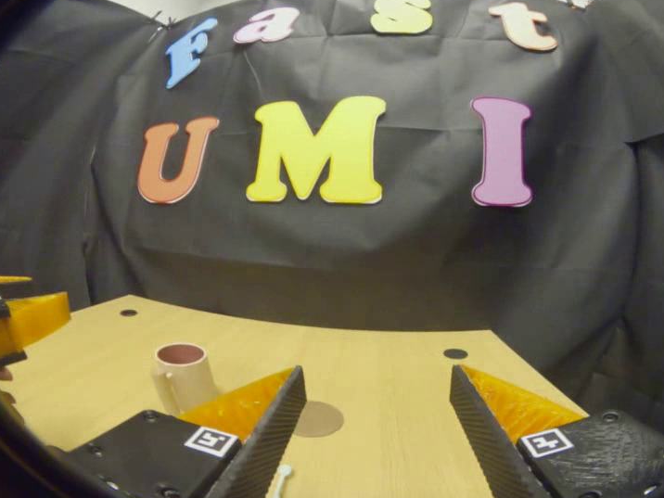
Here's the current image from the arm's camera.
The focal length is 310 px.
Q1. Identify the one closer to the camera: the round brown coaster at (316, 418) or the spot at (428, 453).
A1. the spot at (428, 453)

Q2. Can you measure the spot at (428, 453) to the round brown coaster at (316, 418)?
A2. 16.6 centimetres

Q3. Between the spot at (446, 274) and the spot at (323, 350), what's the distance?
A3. 33.7 centimetres

